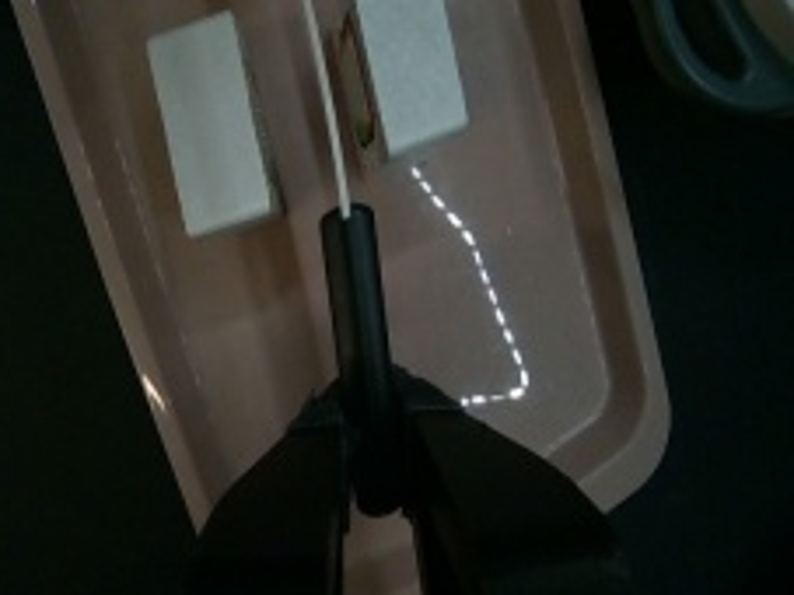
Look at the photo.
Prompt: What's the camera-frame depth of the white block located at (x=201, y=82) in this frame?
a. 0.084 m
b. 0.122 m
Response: b

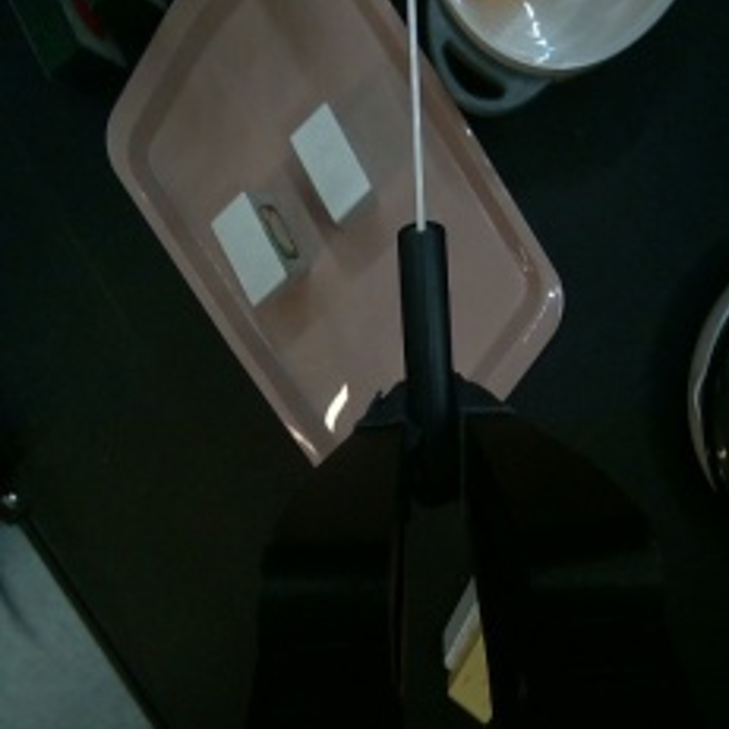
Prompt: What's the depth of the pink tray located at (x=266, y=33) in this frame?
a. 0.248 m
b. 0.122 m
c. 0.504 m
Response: a

